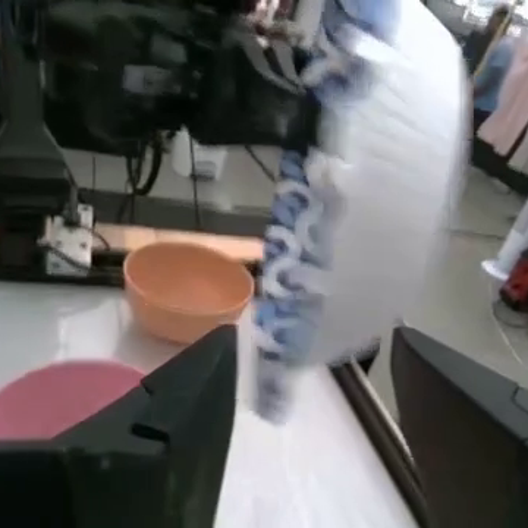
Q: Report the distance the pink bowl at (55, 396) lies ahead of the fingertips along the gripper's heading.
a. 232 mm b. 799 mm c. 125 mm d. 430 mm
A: a
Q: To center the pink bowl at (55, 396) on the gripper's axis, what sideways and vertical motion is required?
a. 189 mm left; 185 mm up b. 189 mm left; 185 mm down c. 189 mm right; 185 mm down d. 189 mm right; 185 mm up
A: b
